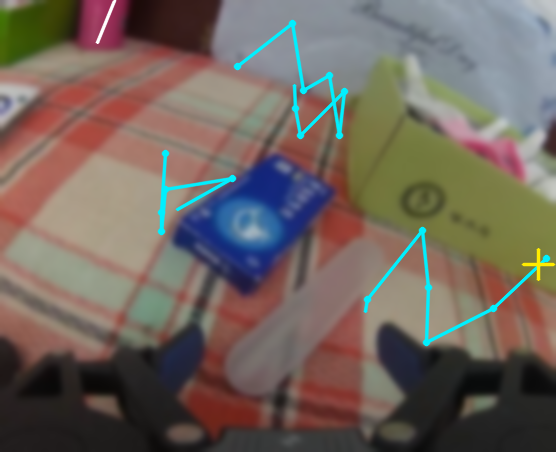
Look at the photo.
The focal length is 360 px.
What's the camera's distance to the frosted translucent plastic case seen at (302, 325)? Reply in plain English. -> From the lens, the frosted translucent plastic case seen at (302, 325) is about 18.8 centimetres away.
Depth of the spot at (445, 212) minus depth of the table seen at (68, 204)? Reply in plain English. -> The spot at (445, 212) is more remote from the camera than the table seen at (68, 204) by 7.1 centimetres.
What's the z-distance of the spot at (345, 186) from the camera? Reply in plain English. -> The spot at (345, 186) is at a depth of 29.5 centimetres.
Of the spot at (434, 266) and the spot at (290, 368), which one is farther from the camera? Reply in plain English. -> Of the spot at (290, 368) and the spot at (434, 266), the one farther from the camera is the spot at (434, 266).
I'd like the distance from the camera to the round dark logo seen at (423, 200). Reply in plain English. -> The range from the camera to the round dark logo seen at (423, 200) is 25.8 centimetres.
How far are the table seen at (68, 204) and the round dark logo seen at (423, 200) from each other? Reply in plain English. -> The round dark logo seen at (423, 200) lies at a distance from the table seen at (68, 204) of about 24.6 centimetres.
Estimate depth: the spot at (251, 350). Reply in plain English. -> From where the picture was taken, the spot at (251, 350) is about 16.7 centimetres away.
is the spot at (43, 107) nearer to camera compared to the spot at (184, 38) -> yes
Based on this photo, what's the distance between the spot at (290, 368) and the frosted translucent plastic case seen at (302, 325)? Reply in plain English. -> Measured point to point, the spot at (290, 368) and the frosted translucent plastic case seen at (302, 325) are 2.8 centimetres apart.
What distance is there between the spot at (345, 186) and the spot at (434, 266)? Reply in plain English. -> Between the spot at (345, 186) and the spot at (434, 266), the distance is 9.8 centimetres.
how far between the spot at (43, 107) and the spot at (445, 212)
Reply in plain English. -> The estimated distance from the spot at (445, 212) to the spot at (43, 107) is 34.3 centimetres.
